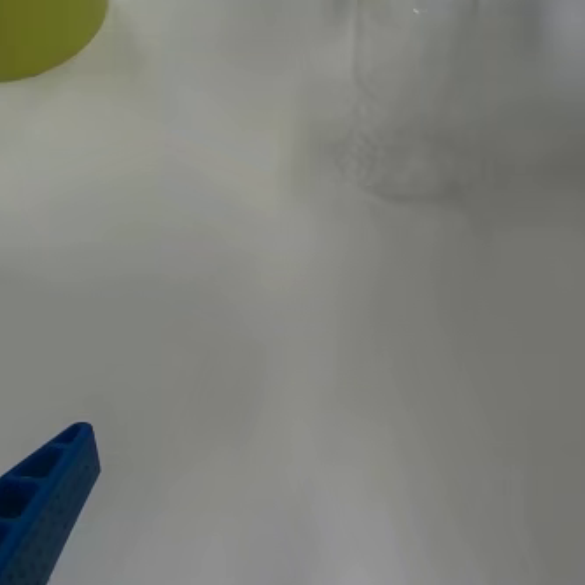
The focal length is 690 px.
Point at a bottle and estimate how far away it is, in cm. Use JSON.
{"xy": [417, 14], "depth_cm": 32.4}
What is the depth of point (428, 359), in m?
0.413
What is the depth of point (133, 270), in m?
0.437
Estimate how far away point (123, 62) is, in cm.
52.0
